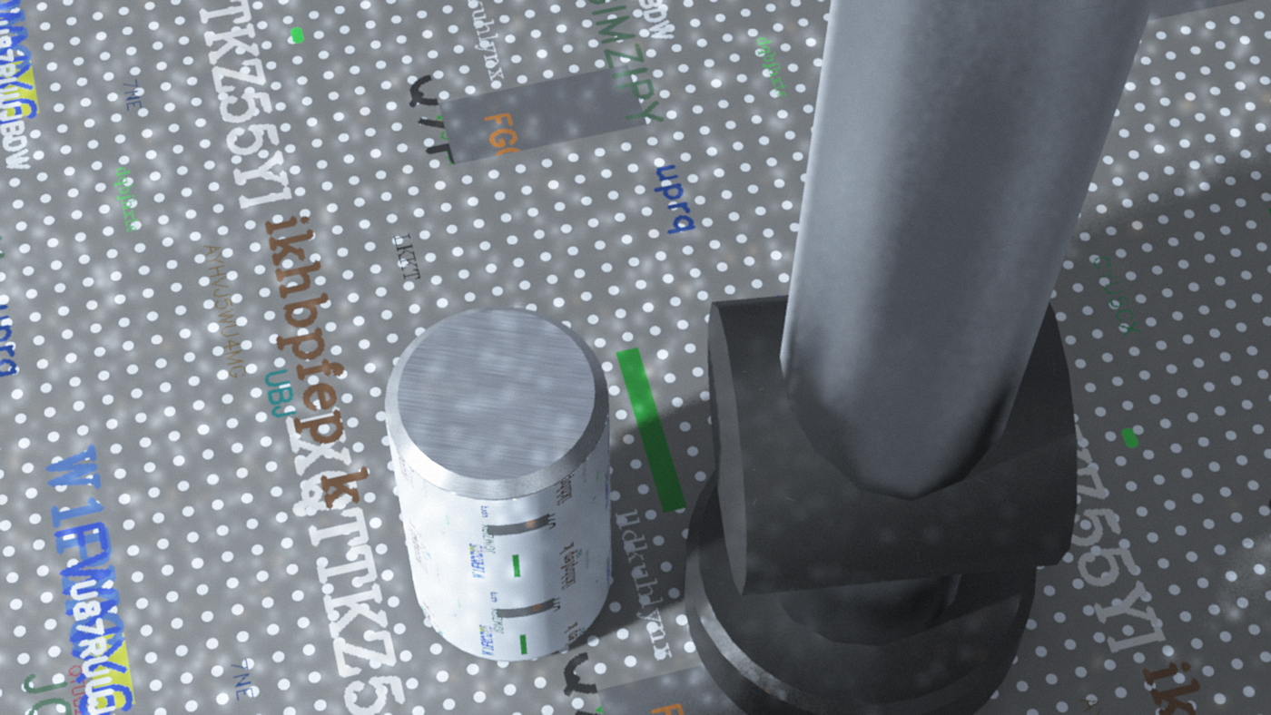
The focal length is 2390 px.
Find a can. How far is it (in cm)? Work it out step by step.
Pixel: (504, 480)
Opposite edges: (398, 486), (609, 481)
Span in pixels = sqrt((609 - 398)^2 + (486 - 481)^2) = 211 px
Actual span ≈ 6.4 cm
Distance = focal length * actual span / span in pixels = 2390 * 6.4 / 211 = 72.5 cm
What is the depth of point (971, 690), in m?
0.75
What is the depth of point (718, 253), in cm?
87.5
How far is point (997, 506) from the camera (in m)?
0.67
